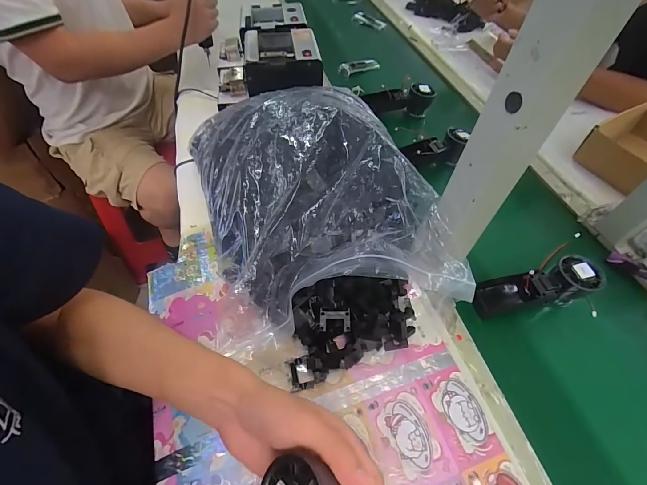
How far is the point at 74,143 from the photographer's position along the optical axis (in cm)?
83.4

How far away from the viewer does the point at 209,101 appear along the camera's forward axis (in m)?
0.738

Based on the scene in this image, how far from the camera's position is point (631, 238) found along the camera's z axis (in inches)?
20.66

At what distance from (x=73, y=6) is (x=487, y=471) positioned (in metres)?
1.010

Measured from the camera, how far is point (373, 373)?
37.8 centimetres

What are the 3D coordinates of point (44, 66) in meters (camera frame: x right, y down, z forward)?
(-0.553, -0.348, 0.646)

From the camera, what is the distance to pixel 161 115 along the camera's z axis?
1.001m

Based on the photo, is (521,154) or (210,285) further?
(210,285)

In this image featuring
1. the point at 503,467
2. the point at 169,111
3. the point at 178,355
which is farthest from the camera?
the point at 169,111

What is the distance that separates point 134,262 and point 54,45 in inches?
27.76

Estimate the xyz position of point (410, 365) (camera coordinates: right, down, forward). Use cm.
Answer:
(10.2, 14.5, 38.2)

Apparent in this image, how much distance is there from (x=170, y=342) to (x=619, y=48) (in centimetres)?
110.5

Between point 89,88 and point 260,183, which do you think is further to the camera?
point 89,88

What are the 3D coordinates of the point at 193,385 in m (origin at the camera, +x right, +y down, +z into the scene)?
(-0.108, 0.120, 0.272)

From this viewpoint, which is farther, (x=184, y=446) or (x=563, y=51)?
(x=184, y=446)

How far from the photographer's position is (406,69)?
2.875 feet

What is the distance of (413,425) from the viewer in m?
0.347

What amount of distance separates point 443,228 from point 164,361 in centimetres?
29.9

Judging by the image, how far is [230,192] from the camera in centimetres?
39.2

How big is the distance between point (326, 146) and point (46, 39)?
2.085 ft

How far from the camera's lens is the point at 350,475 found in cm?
20.7

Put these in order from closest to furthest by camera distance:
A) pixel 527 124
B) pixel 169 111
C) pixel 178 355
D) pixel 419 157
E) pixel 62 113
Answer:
pixel 527 124
pixel 178 355
pixel 419 157
pixel 62 113
pixel 169 111

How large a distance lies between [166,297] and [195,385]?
201mm
